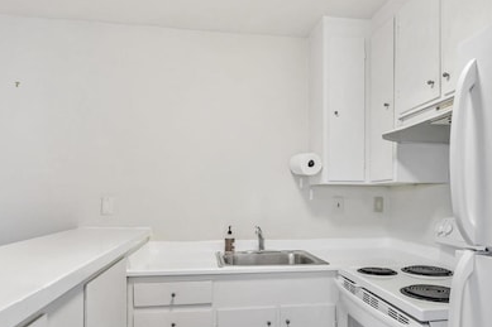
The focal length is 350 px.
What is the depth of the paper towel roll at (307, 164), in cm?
236.1
